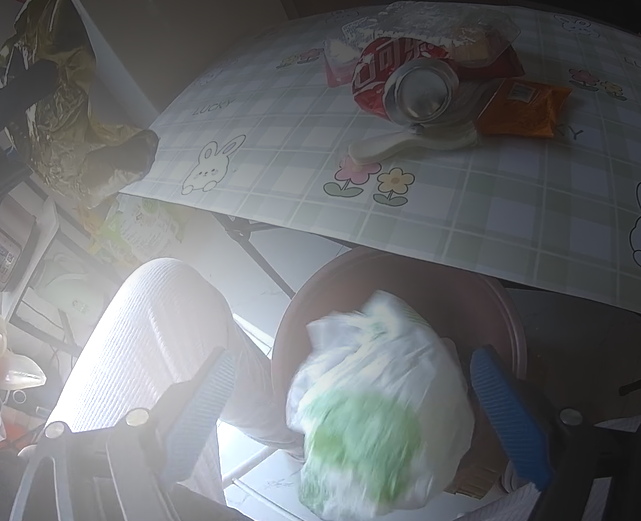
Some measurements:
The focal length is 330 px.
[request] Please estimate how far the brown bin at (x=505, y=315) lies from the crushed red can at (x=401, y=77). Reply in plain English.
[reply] Just about 238 millimetres.
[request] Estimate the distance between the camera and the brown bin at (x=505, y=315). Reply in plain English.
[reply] 281 millimetres or so.
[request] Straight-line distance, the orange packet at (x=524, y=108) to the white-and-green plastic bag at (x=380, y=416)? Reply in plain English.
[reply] About 299 millimetres apart.
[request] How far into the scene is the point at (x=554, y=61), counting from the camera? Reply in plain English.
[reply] Depth: 281 millimetres.
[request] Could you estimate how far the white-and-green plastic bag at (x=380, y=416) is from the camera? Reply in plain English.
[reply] Estimated at 198 millimetres.
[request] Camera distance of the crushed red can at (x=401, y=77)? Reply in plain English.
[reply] Looks like 215 millimetres.
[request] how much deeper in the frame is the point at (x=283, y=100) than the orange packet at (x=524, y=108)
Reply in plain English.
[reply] Approximately 154 millimetres.
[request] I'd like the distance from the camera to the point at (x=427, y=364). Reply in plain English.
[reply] Depth: 219 millimetres.
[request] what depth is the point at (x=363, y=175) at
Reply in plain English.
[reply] Roughly 276 millimetres from the viewpoint.
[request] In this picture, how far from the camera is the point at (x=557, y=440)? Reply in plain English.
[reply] 57 millimetres, roughly.
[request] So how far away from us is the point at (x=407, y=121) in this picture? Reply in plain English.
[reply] Maybe 243 millimetres.
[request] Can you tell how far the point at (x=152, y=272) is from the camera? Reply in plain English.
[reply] Maybe 357 millimetres.
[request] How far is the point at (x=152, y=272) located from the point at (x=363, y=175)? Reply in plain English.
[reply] Around 267 millimetres, point to point.
